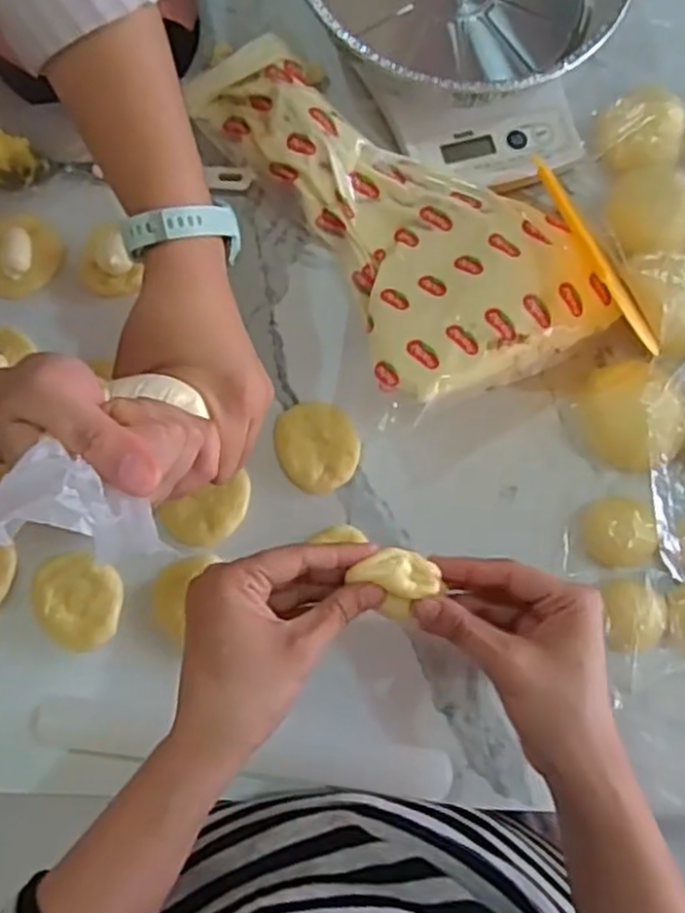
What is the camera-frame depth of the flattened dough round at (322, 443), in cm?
47.1
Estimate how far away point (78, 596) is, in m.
0.433
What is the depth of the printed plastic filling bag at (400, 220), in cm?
48.4
